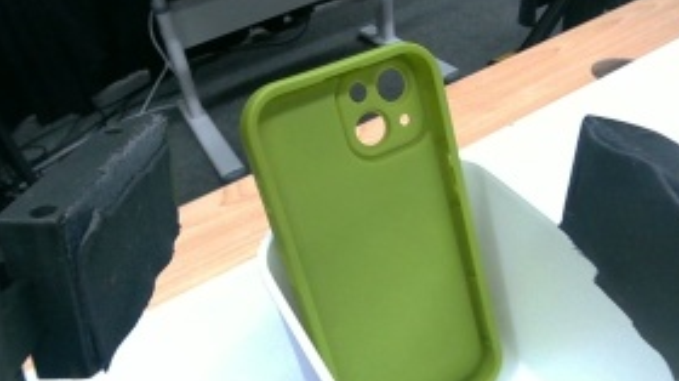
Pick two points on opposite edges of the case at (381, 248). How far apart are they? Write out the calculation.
Physical size ≈ 7.7 cm
Opposite edges: (289, 279), (472, 219)
Size in the image = √((472 − 289)² + (279 − 219)²) = 193 px
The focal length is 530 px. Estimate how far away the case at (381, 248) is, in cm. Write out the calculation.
Distance from the camera = focal length × physical size / size in the image = 530 × 7.7 / 193 = 21.1 cm
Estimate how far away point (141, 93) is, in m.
1.94
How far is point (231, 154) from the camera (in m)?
1.51
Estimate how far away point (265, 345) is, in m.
0.27
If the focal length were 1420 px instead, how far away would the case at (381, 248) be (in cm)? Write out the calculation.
Distance from the camera = focal length × physical size / size in the image = 1420 × 7.7 / 193 = 56.7 cm
